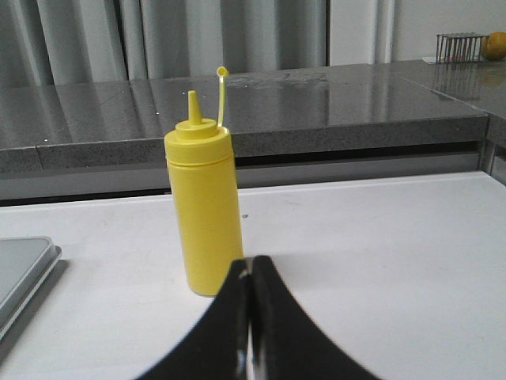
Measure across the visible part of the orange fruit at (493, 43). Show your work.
Real span ≈ 6.5 cm
Edge pixels: (493, 32), (493, 59)
Span in pixels = 59 − 32 = 27 px
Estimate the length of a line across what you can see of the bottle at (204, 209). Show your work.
Real span ≈ 20.0 cm
Edge pixels: (194, 91), (212, 295)
Span in pixels = √((212 − 194)² + (295 − 91)²) = 205 px
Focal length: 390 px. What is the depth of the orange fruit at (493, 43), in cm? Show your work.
Depth = focal length × real span ÷ span in pixels = 390 × 6.5 ÷ 27 = 93.9 cm
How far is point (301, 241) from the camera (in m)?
0.473
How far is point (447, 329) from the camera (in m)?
0.334
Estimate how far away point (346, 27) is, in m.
1.071
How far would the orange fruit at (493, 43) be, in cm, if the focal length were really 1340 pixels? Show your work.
Depth = focal length × real span ÷ span in pixels = 1340 × 6.5 ÷ 27 = 322.6 cm
